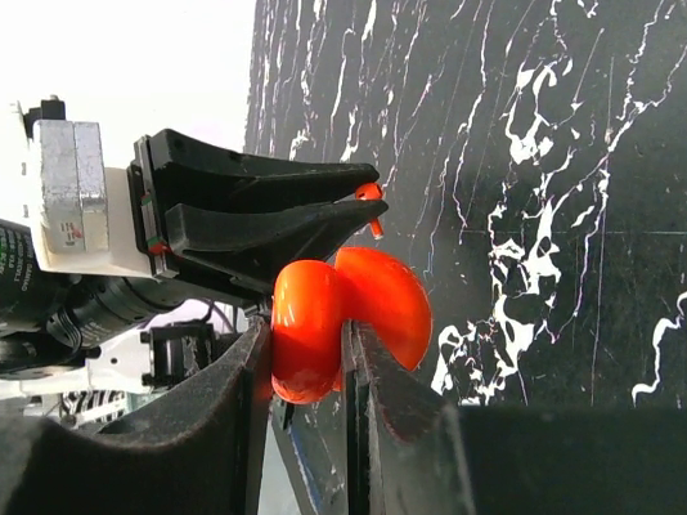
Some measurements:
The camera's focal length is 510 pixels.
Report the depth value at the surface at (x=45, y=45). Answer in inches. 25.4 in.
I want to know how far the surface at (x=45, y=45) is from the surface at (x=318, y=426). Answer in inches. Somewhere around 23.1 in.
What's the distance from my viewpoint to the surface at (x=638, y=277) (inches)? Roughly 6.8 in.
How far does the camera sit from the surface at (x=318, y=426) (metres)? Approximately 0.474 m.
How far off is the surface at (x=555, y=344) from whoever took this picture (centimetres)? Depth: 20.5 cm.
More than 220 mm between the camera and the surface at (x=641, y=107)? no
